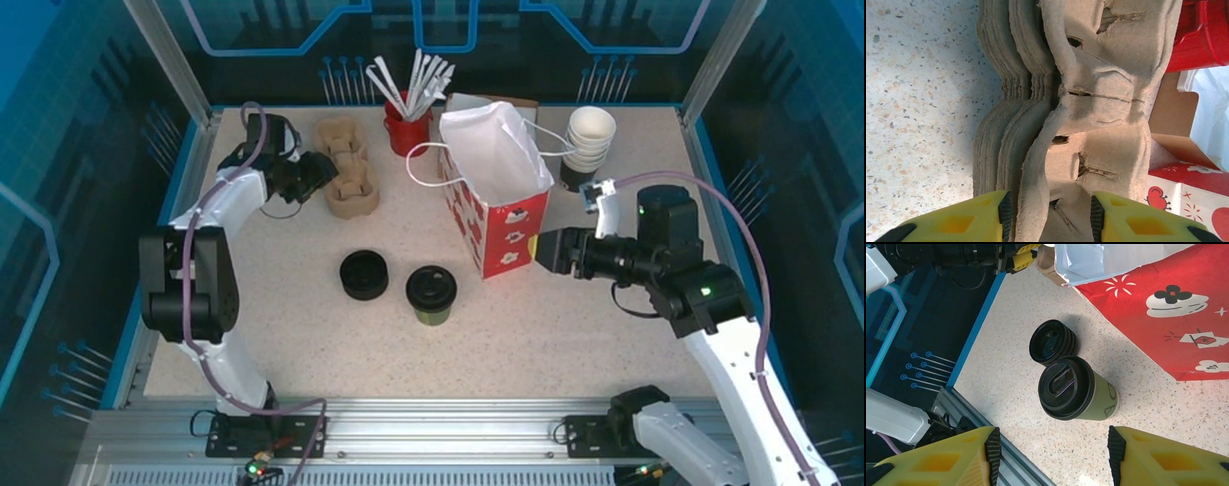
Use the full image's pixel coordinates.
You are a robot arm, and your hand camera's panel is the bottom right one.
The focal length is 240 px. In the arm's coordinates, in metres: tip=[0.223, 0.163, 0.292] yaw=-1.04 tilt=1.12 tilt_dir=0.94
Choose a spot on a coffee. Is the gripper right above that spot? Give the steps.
Coffee: pixel (1077, 390)
Where the gripper would land: (1205, 465)
Gap right in the picture ≈ -0.094 m
Gap up in the picture ≈ 0.083 m
Picture right, in the arm's axes = (cos(yaw), sin(yaw)) = (cos(-1.04), sin(-1.04)) = (0.506, -0.862)
Picture up, in the arm's axes = (-sin(yaw), cos(yaw)) = (0.862, 0.506)
Move = gap right × picture right + gap up × picture up = -0.094 × (0.506, -0.862) + 0.083 × (0.862, 0.506) = (0.024, 0.123) m
Target = tip + move = (0.223, 0.163) + (0.024, 0.123) = (0.247, 0.286) m
Distance to move = √(0.024² + 0.123²) = 0.125 m
Lined up (within 0.02 m)? 0.125 ≥ 0.02, so no
